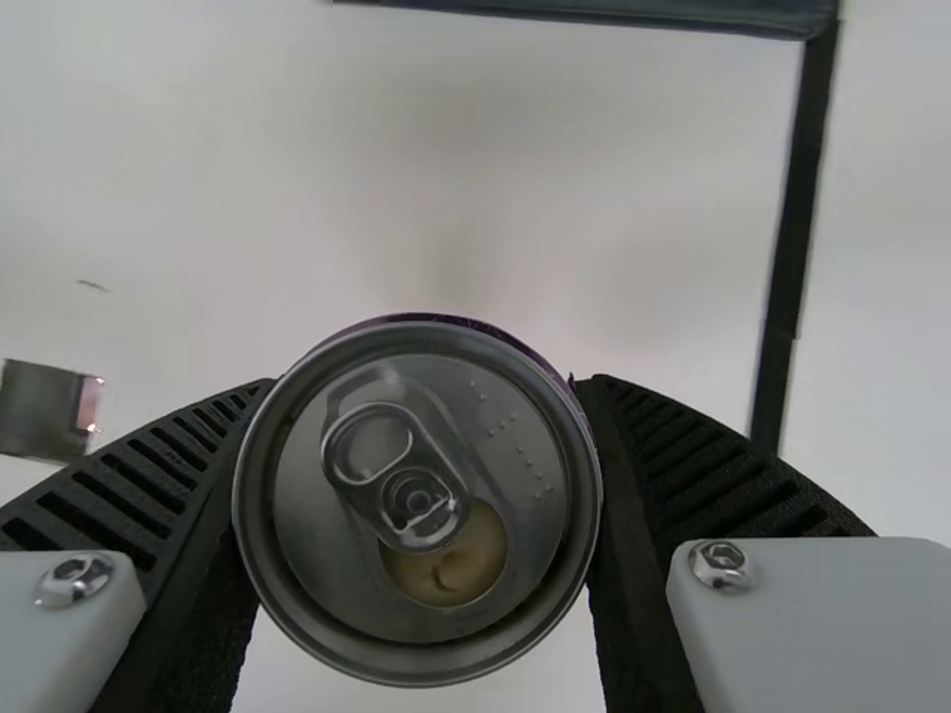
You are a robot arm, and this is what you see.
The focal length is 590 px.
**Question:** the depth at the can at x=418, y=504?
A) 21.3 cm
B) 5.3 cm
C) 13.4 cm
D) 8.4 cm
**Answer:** D

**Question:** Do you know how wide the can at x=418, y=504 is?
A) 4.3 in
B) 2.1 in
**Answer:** B

